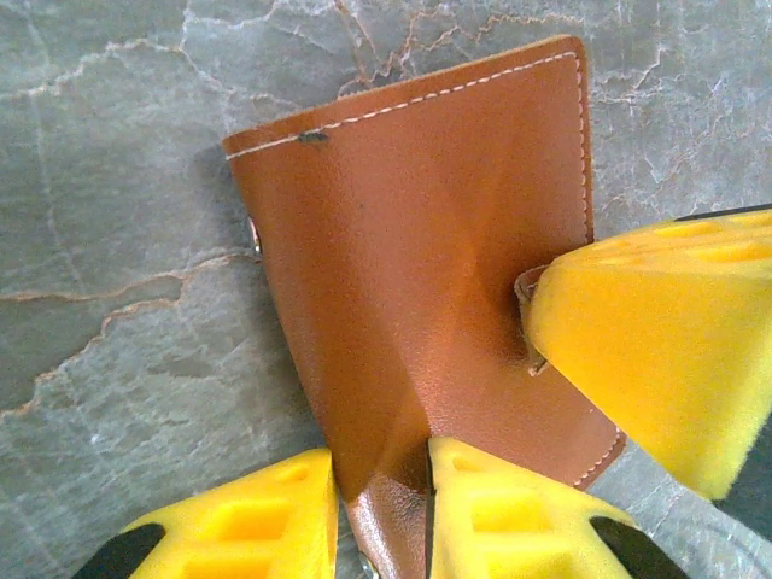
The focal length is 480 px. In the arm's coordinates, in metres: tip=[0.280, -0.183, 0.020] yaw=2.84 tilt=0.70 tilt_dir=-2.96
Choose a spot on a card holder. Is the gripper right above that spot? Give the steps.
Card holder: pixel (410, 241)
Going straight down, the gripper lands at: (386, 466)
Error right in the image ≈ 0.000 m
Error up in the image ≈ 0.044 m
Image right, in the arm's axes = (cos(yaw), sin(yaw)) = (cos(2.84), sin(2.84)) = (-0.955, 0.297)
Image up, in the arm's axes = (-sin(yaw), cos(yaw)) = (-0.297, -0.955)
Move = error right × image right + error up × image up = 0.000 × (-0.955, 0.297) + 0.044 × (-0.297, -0.955) = (-0.013, -0.042) m
New position = tip + move = (0.280, -0.183) + (-0.013, -0.042) = (0.267, -0.225) m
Distance to move = √((-0.013)² + (-0.042)²) = 0.044 m
Lined up (within 0.02 m)? 0.044 ≥ 0.02, so no
